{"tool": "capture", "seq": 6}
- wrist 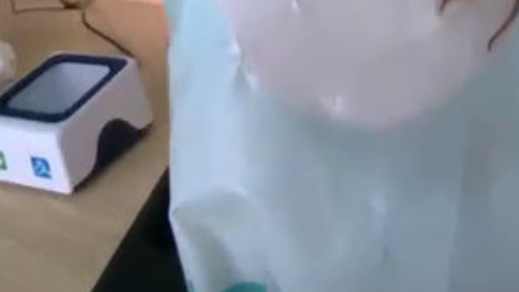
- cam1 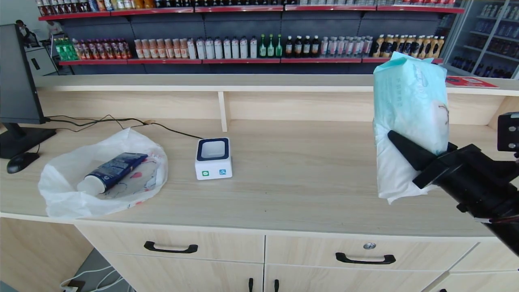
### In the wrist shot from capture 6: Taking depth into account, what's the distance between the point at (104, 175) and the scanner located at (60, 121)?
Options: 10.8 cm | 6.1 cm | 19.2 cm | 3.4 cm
6.1 cm

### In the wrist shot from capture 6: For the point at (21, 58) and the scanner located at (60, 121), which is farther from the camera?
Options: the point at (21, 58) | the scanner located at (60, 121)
the point at (21, 58)

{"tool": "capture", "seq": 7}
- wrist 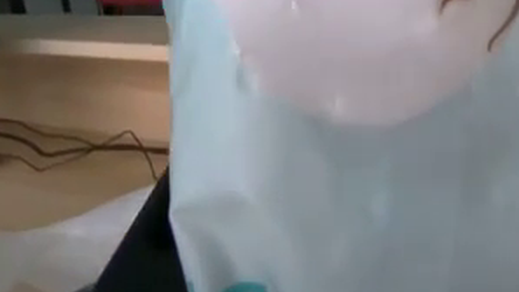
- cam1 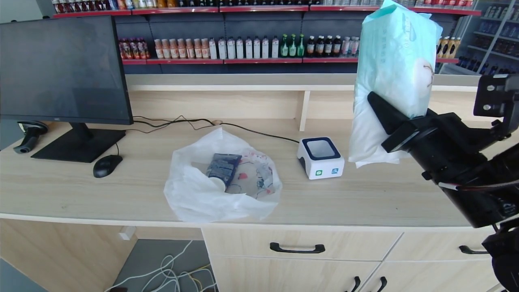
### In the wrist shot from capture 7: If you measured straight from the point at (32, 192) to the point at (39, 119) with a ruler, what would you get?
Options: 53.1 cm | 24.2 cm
24.2 cm

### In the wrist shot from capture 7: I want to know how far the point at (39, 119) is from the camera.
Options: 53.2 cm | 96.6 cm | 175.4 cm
96.6 cm

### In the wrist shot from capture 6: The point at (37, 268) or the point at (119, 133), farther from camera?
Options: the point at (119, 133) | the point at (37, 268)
the point at (119, 133)

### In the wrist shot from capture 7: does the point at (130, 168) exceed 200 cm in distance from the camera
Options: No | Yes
No

